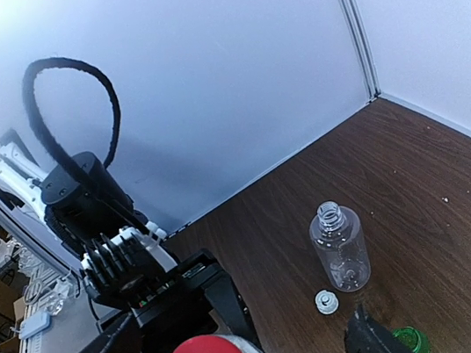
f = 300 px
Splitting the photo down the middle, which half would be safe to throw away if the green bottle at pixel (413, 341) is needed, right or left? Left
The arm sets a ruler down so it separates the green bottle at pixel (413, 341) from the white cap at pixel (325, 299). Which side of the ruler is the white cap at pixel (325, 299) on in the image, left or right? Left
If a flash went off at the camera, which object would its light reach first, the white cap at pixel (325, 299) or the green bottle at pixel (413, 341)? The green bottle
